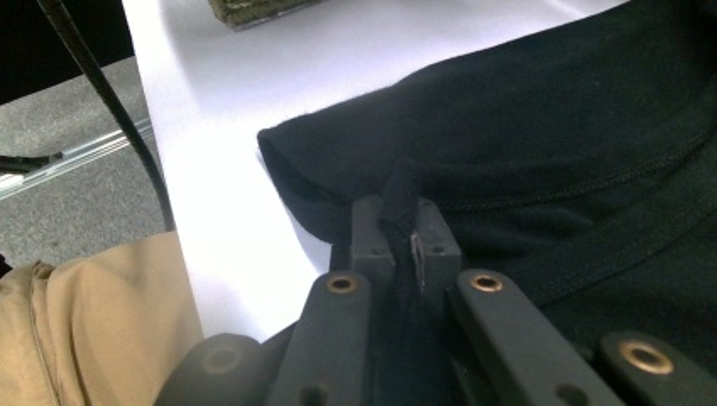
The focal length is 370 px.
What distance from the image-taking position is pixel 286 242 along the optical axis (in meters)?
0.14

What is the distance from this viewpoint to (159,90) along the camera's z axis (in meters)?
0.20

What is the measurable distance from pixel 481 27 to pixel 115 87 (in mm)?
1451

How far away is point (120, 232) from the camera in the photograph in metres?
0.98

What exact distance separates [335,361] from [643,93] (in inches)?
7.28

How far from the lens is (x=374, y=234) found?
0.289 feet

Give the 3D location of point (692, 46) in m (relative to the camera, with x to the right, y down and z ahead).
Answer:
(0.159, -0.074, 0.174)

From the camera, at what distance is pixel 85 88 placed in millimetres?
1343

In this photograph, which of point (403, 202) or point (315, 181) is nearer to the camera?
point (403, 202)

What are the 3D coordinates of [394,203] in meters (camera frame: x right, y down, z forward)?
(0.010, 0.000, 0.098)

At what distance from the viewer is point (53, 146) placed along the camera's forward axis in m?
1.19

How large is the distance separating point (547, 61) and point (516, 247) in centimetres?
11.3

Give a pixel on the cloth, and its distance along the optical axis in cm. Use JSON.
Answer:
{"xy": [548, 127], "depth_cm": 15.3}

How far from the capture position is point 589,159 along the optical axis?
0.427 feet

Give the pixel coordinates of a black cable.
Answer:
(109,102)

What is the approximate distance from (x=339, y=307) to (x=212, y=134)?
13.9cm

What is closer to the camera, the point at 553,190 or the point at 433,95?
the point at 553,190

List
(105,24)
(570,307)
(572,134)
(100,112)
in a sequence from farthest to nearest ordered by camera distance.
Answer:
(100,112) > (105,24) > (572,134) > (570,307)

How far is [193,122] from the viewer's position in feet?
0.60
